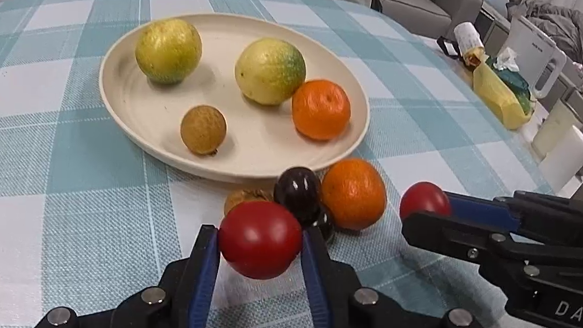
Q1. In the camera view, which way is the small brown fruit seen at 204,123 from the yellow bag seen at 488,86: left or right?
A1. left

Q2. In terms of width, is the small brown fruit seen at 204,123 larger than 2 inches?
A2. no

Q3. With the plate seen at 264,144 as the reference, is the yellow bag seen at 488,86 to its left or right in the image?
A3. right

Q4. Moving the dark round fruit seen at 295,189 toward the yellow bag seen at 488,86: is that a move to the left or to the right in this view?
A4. right

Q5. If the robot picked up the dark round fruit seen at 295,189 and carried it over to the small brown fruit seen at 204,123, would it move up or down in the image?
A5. up

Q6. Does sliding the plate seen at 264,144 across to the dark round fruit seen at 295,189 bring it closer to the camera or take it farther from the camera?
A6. closer

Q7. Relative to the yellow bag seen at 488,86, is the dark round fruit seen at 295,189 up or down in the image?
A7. down

